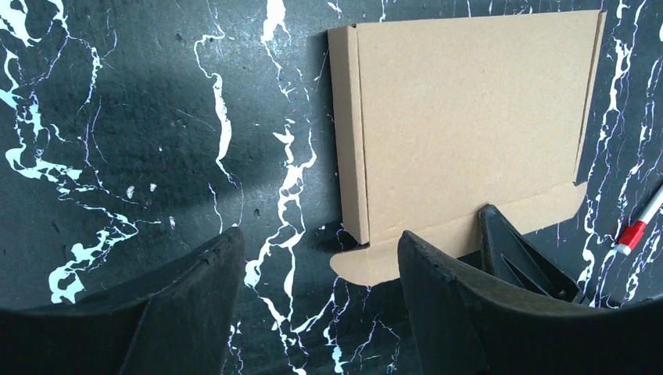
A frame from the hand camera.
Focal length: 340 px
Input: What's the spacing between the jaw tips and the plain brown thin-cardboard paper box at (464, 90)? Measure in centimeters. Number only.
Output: 13.8
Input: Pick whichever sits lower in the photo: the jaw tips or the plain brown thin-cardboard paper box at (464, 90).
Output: the jaw tips
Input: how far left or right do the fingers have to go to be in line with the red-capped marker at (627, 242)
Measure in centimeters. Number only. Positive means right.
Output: +34.9
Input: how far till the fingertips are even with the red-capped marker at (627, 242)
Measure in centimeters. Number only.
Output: 11.7
